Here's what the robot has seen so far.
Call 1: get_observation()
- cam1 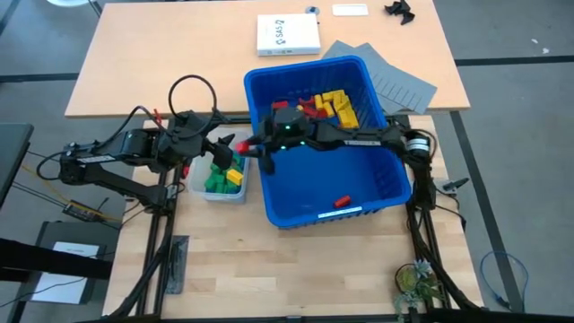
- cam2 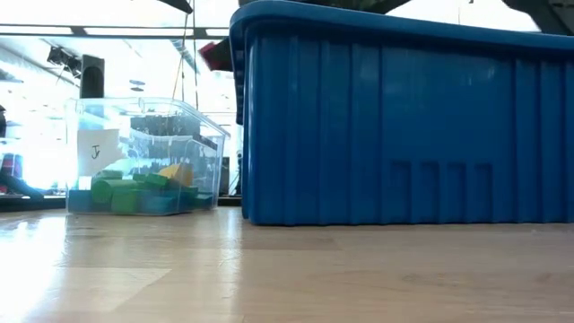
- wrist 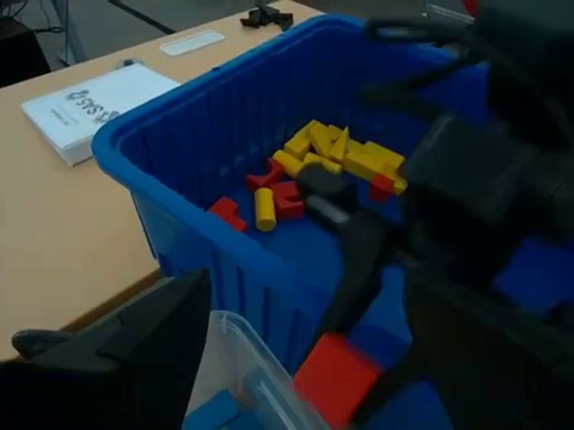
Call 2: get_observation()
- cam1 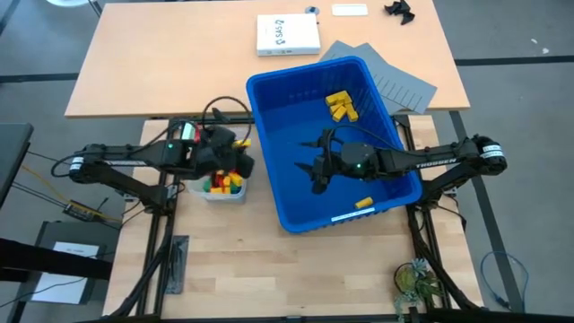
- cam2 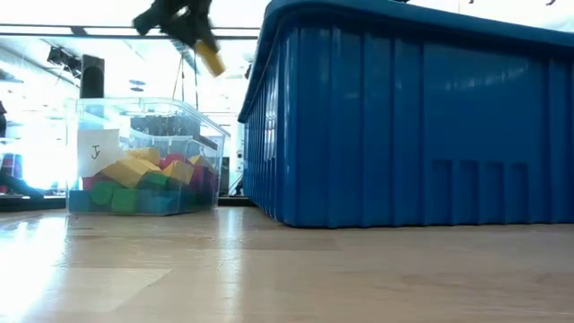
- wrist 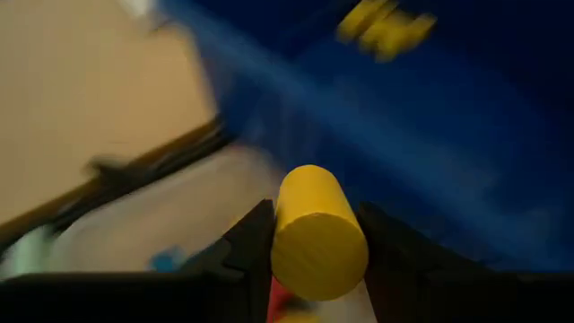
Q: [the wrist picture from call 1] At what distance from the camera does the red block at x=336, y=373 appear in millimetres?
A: about 190 mm
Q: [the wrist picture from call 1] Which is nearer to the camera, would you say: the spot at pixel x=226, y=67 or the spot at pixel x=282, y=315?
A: the spot at pixel x=282, y=315
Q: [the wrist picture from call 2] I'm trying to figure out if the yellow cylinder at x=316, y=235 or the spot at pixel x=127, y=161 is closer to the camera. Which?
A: the yellow cylinder at x=316, y=235
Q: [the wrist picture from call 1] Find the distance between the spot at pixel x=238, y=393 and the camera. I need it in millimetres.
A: about 399 mm
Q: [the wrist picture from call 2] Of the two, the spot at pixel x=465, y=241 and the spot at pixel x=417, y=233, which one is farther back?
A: the spot at pixel x=465, y=241
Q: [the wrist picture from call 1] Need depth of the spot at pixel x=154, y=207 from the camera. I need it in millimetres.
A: about 326 mm
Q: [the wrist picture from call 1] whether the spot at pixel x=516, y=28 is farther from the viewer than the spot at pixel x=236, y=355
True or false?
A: false
